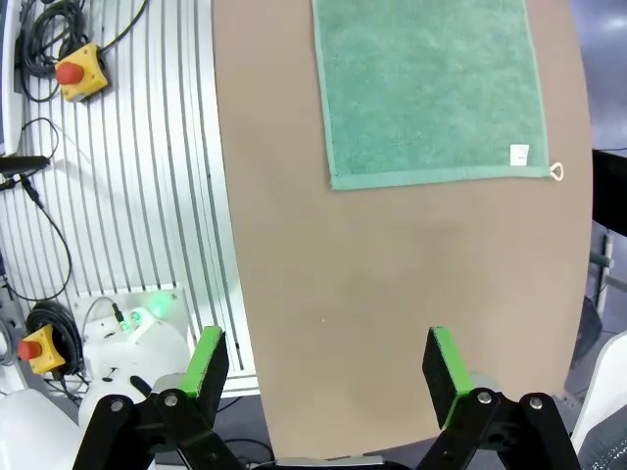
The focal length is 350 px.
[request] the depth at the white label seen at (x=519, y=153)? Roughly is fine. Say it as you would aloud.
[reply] Forty-five centimetres
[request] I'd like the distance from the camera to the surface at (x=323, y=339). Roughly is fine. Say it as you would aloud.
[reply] Forty-eight centimetres
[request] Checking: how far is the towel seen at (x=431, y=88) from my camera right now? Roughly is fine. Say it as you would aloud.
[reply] Forty-two centimetres
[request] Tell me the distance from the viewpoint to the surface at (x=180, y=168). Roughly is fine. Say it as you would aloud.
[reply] Fifty-five centimetres
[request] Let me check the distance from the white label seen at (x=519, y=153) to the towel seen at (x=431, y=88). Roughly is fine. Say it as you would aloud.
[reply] Seventeen centimetres
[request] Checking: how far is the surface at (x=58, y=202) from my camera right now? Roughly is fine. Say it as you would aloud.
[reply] Fifty-three centimetres
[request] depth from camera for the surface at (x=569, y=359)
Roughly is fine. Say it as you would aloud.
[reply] Fifty-six centimetres
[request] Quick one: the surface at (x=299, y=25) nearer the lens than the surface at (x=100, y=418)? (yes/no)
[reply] No
